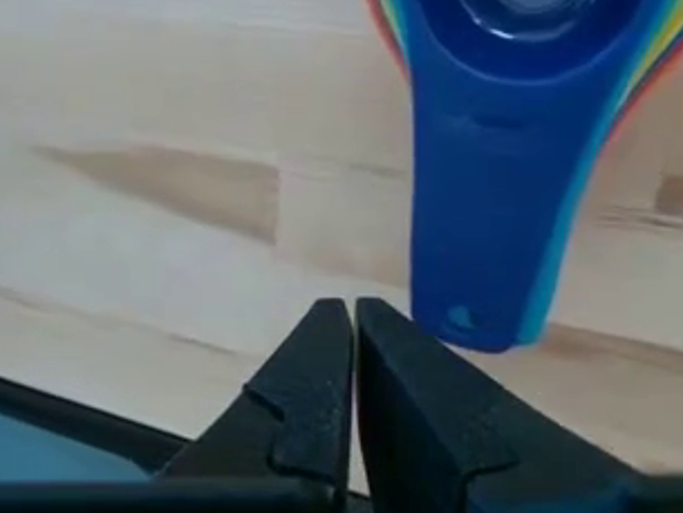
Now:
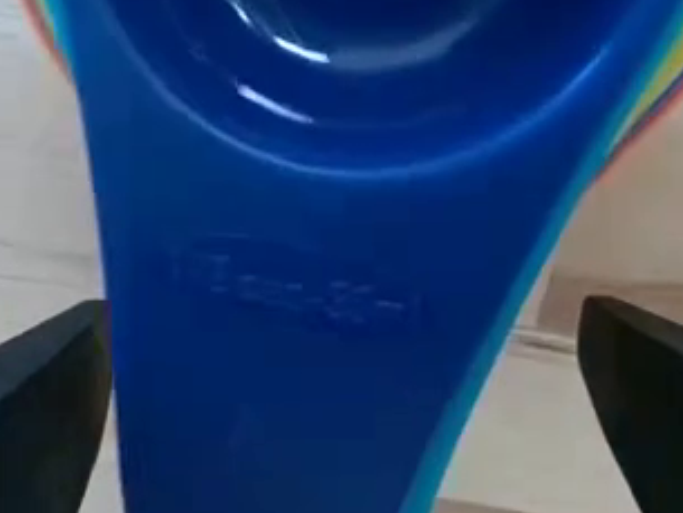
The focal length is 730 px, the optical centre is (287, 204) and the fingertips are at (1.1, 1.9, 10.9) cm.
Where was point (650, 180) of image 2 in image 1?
out of view
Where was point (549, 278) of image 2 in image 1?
[660, 174]
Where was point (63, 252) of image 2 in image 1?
[354, 161]
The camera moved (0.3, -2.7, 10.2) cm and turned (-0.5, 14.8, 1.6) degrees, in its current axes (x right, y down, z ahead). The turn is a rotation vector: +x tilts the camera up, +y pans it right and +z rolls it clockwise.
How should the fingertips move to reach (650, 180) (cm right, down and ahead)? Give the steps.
Match in image 1: out of view, so can't triangulate
Depth ~ 13.3 cm
Right of the camera = (x - centre x) * depth / focal length = (650 - 287) * 13.3 / 730 = 6.6 cm
Down from the camera = (y - centre y) * depth / focal length = (180 - 204) * 13.3 / 730 = -0.4 cm
Offset = (right, down, depth) - fingertips = (6.6, -0.4, 13.3) - (1.1, 1.9, 10.9) = (5.5, -2.3, 2.4) cm
Would closing now pinch that exact spot? no
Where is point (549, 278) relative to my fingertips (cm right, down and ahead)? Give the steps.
Match in image 1: (660, 174)
Lens distortion: small
With the camera's turn undone = (660, 174) rotated by (0.5, -14.8, -1.6) degrees = (445, 164)
Disparity in y = 164 - 278 = -114 px
Pixels from centre = 164 - 204 = -40 px
Depth = (focal length * move down - pixels from centre * move ahead) / disparity = (730 * (-2.7) - (-40) * 10.2) / (-114) = (-1971 - (-408)) / (-114) = -1563 / (-114) = 13.7 cm
Right of the camera = (x - centre x) * depth / focal length = (549 - 287) * 13.7 / 730 = 4.9 cm
Down from the camera = (y - centre y) * depth / focal length = (278 - 204) * 13.7 / 730 = 1.4 cm
Offset = (right, down, depth) - fingertips = (4.9, 1.4, 13.7) - (1.1, 1.9, 10.9) = (3.8, -0.5, 2.8) cm
Would closing now pinch that exact spot? no
